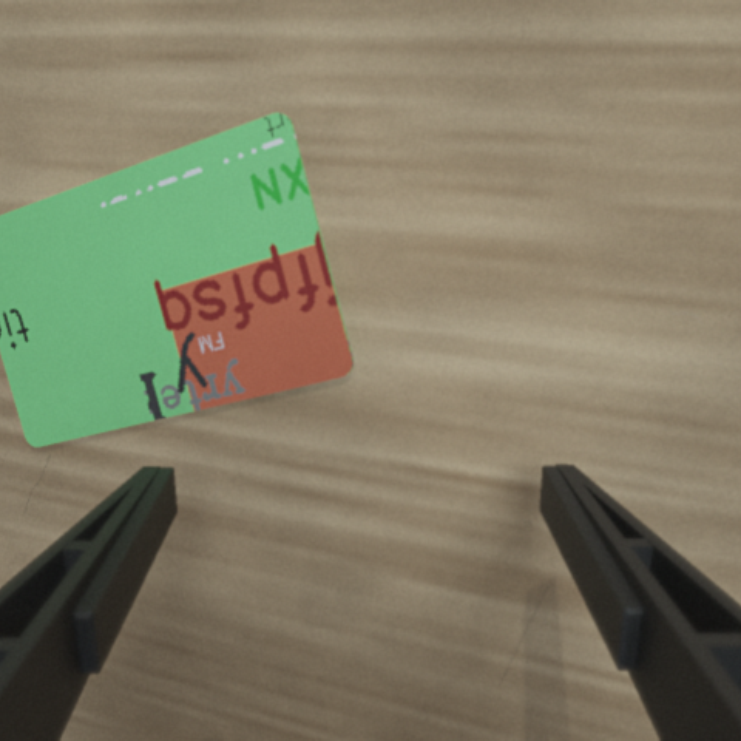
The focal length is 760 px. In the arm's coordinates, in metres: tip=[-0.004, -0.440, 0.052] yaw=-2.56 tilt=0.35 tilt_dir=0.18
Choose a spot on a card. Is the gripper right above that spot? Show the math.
Card: pixel (164, 287)
Where the gripper would land: (395, 453)
Gap right in the picture ~ -0.052 m
Gap up in the picture ~ 0.033 m
Picture right, in the arm's axes = (cos(yaw), sin(yaw)) = (cos(-2.56), sin(-2.56)) = (-0.836, -0.549)
Picture up, in the arm's axes = (-sin(yaw), cos(yaw)) = (0.549, -0.836)
Move = gap right * picture right + gap up * picture up = -0.052 * (-0.836, -0.549) + 0.033 * (0.549, -0.836) = (0.062, 0.001) m
Goal = tip + move = (-0.004, -0.440) + (0.062, 0.001) = (0.058, -0.439) m
Length of the move = sqrt(0.062**2 + 0.001**2) = 0.062 m
Lined up (within 0.02 m)? 0.062 >= 0.02, so no
